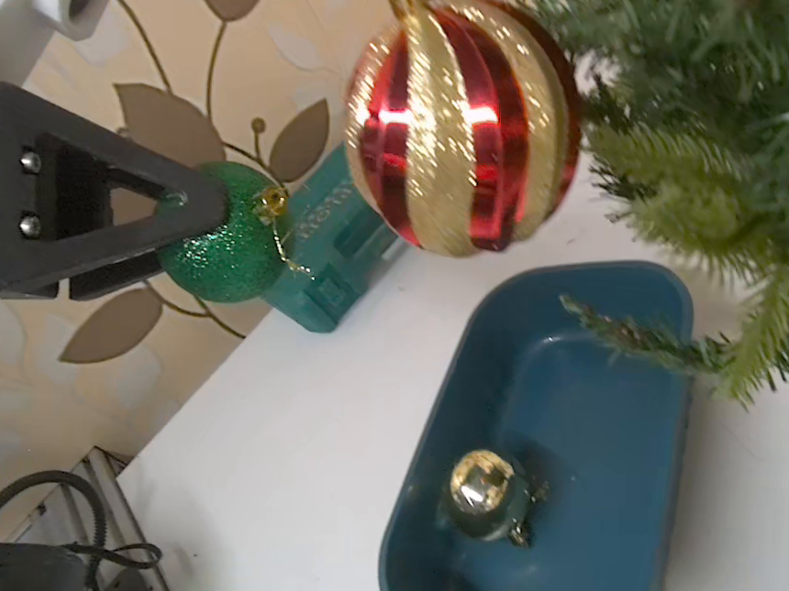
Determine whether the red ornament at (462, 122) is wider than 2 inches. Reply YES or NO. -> YES.
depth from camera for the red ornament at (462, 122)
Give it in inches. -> 6.8 inches.
